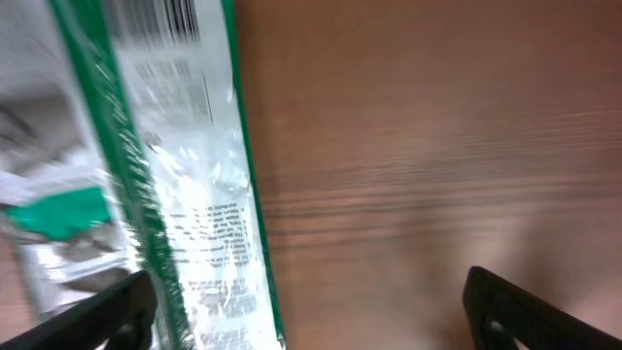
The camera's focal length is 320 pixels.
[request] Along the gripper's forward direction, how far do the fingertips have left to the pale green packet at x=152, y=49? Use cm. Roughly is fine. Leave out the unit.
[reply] 8
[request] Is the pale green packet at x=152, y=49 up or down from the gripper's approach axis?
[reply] up
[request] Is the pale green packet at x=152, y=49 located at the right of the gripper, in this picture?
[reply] no
